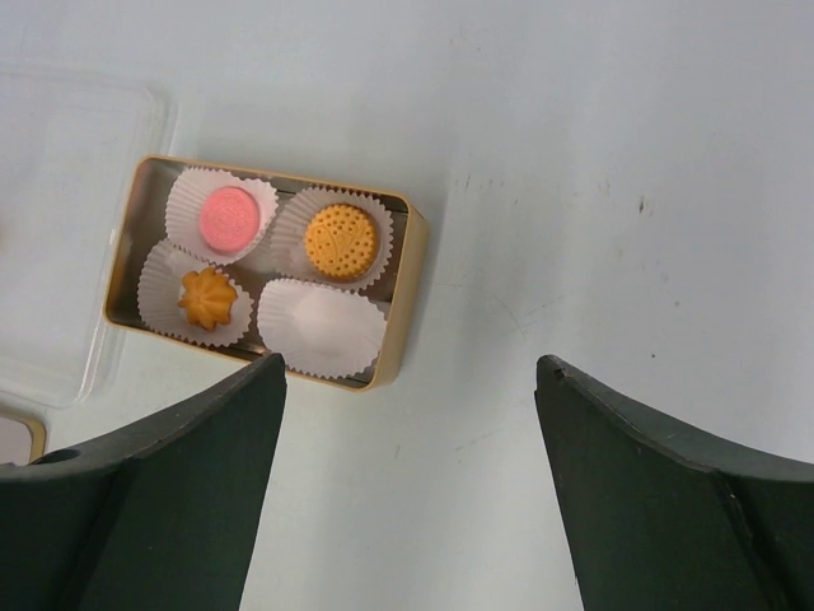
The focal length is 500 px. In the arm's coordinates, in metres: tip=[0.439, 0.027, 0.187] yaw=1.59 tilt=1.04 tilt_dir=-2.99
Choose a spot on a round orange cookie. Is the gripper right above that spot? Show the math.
Round orange cookie: at (340, 238)
Where the gripper would land: (470, 370)
Error right in the picture ≈ -0.079 m
Error up in the picture ≈ 0.084 m
Picture right, in the arm's axes = (cos(yaw), sin(yaw)) = (cos(1.59), sin(1.59)) = (-0.019, 1.000)
Picture up, in the arm's axes = (-sin(yaw), cos(yaw)) = (-1.000, -0.019)
Move = error right × picture right + error up × picture up = -0.079 × (-0.019, 1.000) + 0.084 × (-1.000, -0.019) = (-0.082, -0.081) m
Goal = tip + move = (0.439, 0.027) + (-0.082, -0.081) = (0.357, -0.054) m
Length of the move = √((-0.082)² + (-0.081)²) = 0.115 m
Lined up (within 0.02 m)? 0.115 ≥ 0.02, so no
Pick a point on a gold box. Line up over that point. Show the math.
Gold box: at (143, 232)
Where the gripper would land: (470, 370)
Error right in the picture ≈ -0.212 m
Error up in the picture ≈ 0.092 m
Picture right, in the arm's axes = (cos(yaw), sin(yaw)) = (cos(1.59), sin(1.59)) = (-0.019, 1.000)
Picture up, in the arm's axes = (-sin(yaw), cos(yaw)) = (-1.000, -0.019)
Move = error right × picture right + error up × picture up = -0.212 × (-0.019, 1.000) + 0.092 × (-1.000, -0.019) = (-0.088, -0.214) m
Goal = tip + move = (0.439, 0.027) + (-0.088, -0.214) = (0.351, -0.187) m
Length of the move = √((-0.088)² + (-0.214)²) = 0.231 m
Already lined up (within 0.02 m)? 0.231 ≥ 0.02, so no
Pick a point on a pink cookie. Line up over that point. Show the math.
Pink cookie: at (230, 213)
Where the gripper would land: (470, 370)
Error right in the picture ≈ -0.159 m
Error up in the picture ≈ 0.107 m
Picture right, in the arm's axes = (cos(yaw), sin(yaw)) = (cos(1.59), sin(1.59)) = (-0.019, 1.000)
Picture up, in the arm's axes = (-sin(yaw), cos(yaw)) = (-1.000, -0.019)
Move = error right × picture right + error up × picture up = -0.159 × (-0.019, 1.000) + 0.107 × (-1.000, -0.019) = (-0.104, -0.161) m
Goal = tip + move = (0.439, 0.027) + (-0.104, -0.161) = (0.335, -0.134) m
Length of the move = √((-0.104)² + (-0.161)²) = 0.192 m
Already lined up (within 0.02 m)? 0.192 ≥ 0.02, so no
